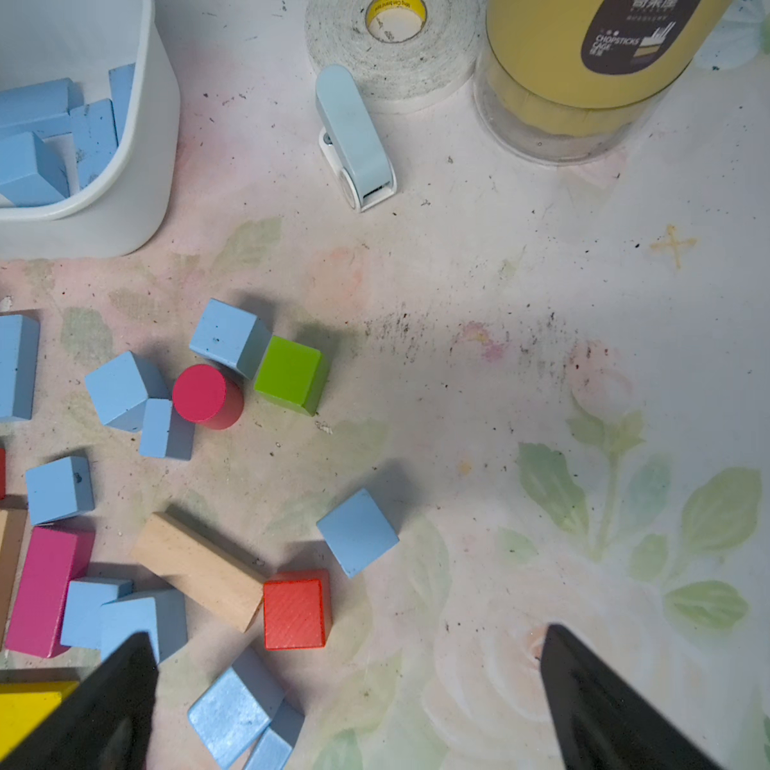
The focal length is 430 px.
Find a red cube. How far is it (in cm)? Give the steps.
Position in the image: (296, 591)
Edges: (263, 611), (330, 608)
Span in pixels = √((330 - 263)² + (611 - 608)²) = 67 px
Real span ≈ 3.2 cm
Depth = focal length · real span / span in pixels = 430 · 3.2 / 67 = 20.5 cm
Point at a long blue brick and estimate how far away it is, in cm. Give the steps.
Position in the image: (5, 370)
Edges: (0, 421), (10, 315)
Span in pixels = √((10 - 0)² + (421 - 315)²) = 106 px
Real span ≈ 6.3 cm
Depth = focal length · real span / span in pixels = 430 · 6.3 / 106 = 25.6 cm
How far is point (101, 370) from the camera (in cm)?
24.3
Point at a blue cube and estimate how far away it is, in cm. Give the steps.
Position in the image: (360, 536)
Edges: (332, 550), (383, 514)
Span in pixels = √((383 - 332)² + (550 - 514)²) = 62 px
Real span ≈ 3.0 cm
Depth = focal length · real span / span in pixels = 430 · 3.0 / 62 = 20.8 cm
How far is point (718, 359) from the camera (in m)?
0.242
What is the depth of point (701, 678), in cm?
21.5
